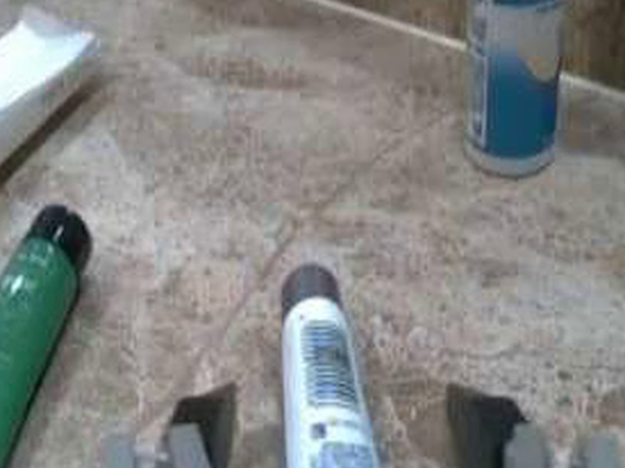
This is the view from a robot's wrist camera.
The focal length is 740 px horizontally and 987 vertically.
For this image, is the camera closer to the spot at (364, 53) or not, when compared with the spot at (537, 19)? Nope.
What is the distance between the spot at (332, 173) and the spot at (364, 53), measured point to point? A rough figure will do. 10 cm.
which is nearer, the spot at (128, 203) or the spot at (296, 410) The spot at (296, 410).
